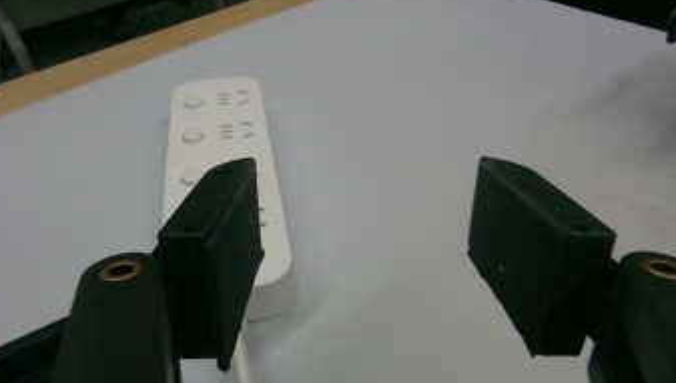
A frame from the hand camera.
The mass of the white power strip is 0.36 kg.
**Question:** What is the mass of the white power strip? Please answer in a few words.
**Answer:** 0.36 kg

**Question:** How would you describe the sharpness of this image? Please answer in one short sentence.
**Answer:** The image is somewhat soft and lacks fine detail.

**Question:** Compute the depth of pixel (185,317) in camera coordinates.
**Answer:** around 8.0 cm

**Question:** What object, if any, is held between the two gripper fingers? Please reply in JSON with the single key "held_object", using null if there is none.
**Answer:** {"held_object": null}

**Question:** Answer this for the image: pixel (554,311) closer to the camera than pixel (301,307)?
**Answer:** yes

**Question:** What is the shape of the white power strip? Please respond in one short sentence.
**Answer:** The power strip is an elongated rectangle with rounded corners.

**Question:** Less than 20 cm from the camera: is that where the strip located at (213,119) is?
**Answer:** no

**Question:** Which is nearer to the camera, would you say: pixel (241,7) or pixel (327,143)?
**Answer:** pixel (327,143)

